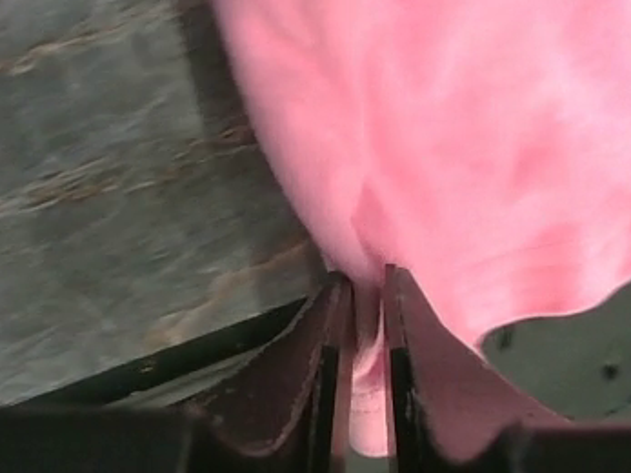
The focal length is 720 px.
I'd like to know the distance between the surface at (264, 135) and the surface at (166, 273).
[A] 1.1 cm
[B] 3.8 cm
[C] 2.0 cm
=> B
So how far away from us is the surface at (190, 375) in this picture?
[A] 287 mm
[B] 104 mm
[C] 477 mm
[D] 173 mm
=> D
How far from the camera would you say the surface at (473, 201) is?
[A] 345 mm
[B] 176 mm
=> B
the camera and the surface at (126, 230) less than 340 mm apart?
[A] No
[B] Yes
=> B
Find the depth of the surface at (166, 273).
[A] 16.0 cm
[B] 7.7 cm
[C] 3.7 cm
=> A
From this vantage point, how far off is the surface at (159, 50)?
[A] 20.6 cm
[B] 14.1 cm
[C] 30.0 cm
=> B
